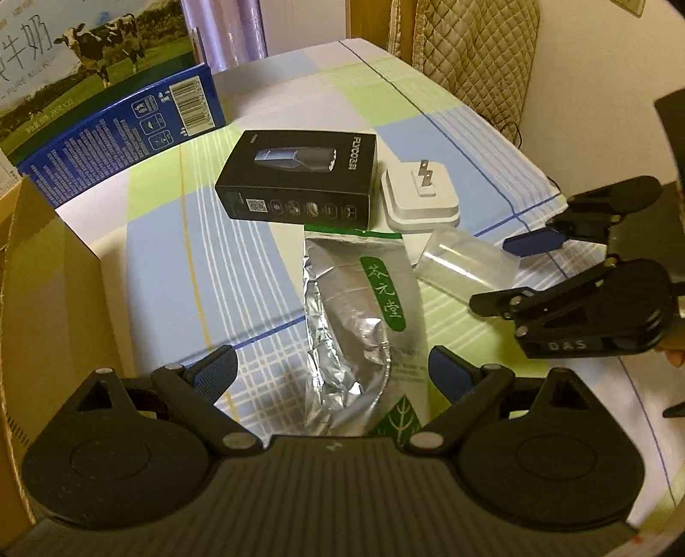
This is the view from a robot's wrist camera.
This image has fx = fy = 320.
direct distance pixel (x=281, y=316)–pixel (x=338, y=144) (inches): 5.8
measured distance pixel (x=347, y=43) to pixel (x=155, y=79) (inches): 14.6
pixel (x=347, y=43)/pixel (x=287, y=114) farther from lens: pixel (x=347, y=43)
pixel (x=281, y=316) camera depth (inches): 9.1
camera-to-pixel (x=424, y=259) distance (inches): 9.2
